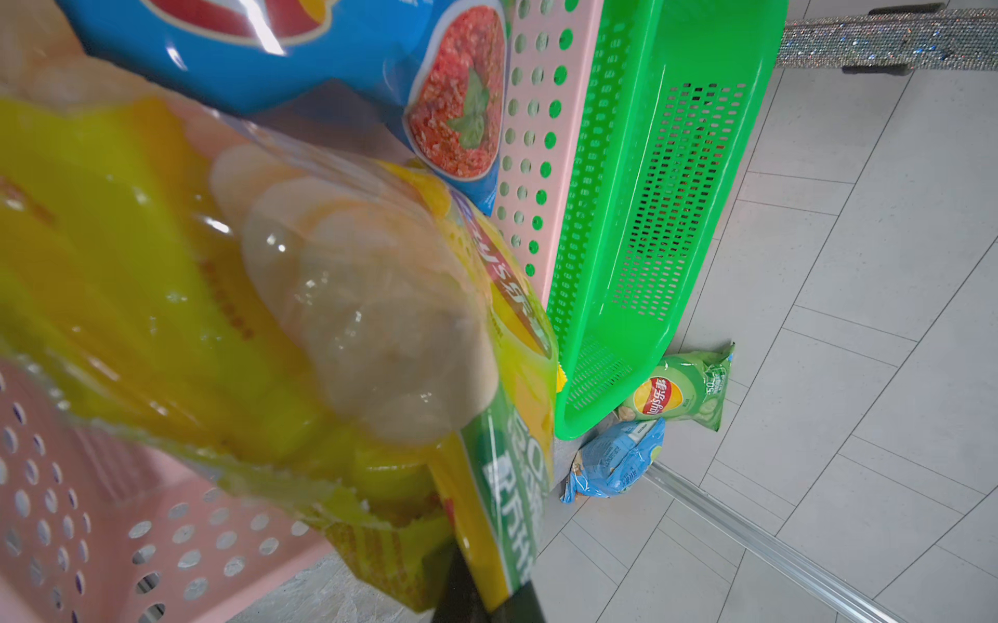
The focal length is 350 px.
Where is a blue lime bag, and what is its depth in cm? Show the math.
Location: (611, 461)
Edge pixels: (561, 497), (664, 427)
Apparent size = sqrt((664 - 561)^2 + (497 - 427)^2) = 125 px
Real size ≈ 23.9 cm
Distance = focal length * real size / apparent size = 350 * 23.9 / 125 = 66.9 cm
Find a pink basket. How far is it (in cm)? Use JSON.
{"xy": [130, 543], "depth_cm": 17.8}
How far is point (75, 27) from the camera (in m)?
0.074
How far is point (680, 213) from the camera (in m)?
0.414
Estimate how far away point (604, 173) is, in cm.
21.8
